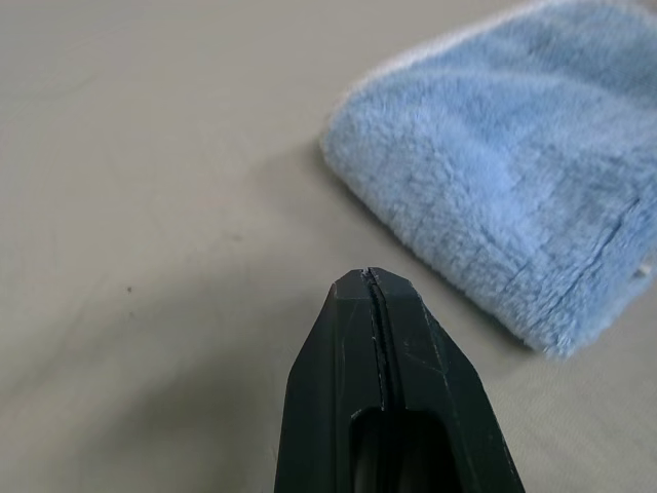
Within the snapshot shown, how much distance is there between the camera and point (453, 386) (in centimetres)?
6.1

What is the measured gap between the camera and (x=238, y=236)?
163 mm

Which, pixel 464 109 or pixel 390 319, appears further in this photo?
pixel 464 109

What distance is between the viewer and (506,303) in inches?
4.68

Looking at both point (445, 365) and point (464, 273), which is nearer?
point (445, 365)

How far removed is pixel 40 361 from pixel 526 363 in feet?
0.517

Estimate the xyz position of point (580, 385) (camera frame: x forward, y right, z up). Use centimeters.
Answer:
(12.2, 7.7, -4.2)

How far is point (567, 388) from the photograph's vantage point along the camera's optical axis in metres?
0.122

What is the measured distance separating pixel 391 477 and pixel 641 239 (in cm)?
10.3

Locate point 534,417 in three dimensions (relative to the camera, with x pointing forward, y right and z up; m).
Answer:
(0.118, 0.061, -0.050)

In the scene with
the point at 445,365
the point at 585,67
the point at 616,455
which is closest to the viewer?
the point at 445,365

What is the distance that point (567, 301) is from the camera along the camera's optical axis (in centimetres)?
11.5

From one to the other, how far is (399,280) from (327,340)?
0.023 meters

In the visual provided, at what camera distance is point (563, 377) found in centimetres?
12.2

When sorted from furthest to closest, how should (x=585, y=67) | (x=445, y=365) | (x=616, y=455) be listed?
(x=585, y=67) > (x=616, y=455) > (x=445, y=365)

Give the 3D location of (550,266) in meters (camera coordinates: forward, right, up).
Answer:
(0.117, 0.064, -0.005)

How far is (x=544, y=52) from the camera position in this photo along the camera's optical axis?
0.513 feet

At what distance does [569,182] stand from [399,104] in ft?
0.191

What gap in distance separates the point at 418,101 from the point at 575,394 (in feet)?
0.336

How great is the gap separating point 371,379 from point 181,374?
0.084m

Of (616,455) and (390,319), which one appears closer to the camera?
(390,319)

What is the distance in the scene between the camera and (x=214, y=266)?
154 mm

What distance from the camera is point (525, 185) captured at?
125 mm
